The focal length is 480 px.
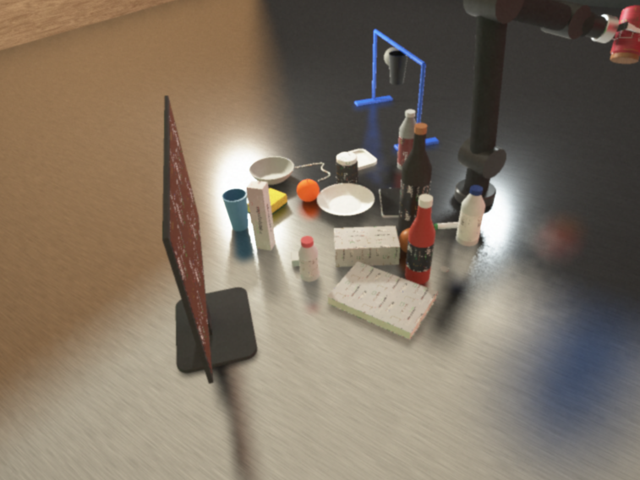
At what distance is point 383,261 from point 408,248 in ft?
0.36

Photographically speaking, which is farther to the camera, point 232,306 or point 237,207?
point 237,207

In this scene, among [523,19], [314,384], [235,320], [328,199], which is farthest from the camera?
[328,199]

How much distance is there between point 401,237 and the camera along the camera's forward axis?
122.2cm

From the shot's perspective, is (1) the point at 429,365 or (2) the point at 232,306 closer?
(1) the point at 429,365

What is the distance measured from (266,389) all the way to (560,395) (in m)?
0.56

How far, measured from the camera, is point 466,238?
1.25 m

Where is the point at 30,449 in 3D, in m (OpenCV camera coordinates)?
(-0.528, 0.382, 0.869)

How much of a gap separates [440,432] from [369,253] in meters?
0.47

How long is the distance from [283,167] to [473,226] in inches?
26.33

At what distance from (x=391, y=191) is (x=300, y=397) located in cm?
75.3

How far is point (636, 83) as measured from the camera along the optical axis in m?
2.06

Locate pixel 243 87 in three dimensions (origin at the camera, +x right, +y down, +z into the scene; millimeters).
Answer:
(-357, -715, 2233)

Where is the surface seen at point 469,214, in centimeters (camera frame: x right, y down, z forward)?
(37.7, -6.5, 120.0)

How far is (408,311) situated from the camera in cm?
105.8

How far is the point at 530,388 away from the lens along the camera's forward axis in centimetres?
92.0

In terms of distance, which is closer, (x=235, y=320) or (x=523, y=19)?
(x=235, y=320)

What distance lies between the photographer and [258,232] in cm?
125.5

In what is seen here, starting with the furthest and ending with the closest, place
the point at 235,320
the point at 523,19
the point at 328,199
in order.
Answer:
the point at 328,199 > the point at 523,19 > the point at 235,320

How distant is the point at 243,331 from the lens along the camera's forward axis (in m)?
1.05

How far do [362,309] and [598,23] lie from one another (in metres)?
1.07

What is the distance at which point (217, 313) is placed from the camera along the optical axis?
3.599ft

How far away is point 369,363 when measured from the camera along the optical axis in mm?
982
